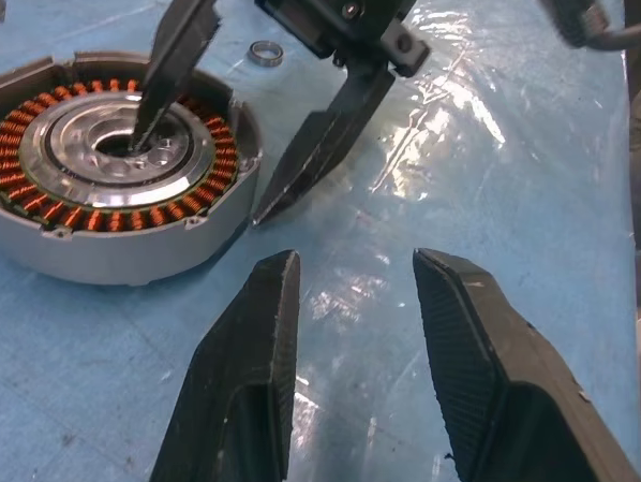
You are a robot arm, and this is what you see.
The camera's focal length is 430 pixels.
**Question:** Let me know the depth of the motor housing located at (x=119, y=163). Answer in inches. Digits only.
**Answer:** 5.1

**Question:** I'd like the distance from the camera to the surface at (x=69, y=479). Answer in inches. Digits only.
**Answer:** 4.0

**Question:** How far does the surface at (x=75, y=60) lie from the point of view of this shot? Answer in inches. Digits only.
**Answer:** 5.8

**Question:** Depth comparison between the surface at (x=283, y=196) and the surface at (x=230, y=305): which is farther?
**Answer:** surface at (x=283, y=196)

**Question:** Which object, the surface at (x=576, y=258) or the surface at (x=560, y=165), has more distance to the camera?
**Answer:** surface at (x=560, y=165)

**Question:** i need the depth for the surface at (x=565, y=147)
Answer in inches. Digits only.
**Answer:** 10.0

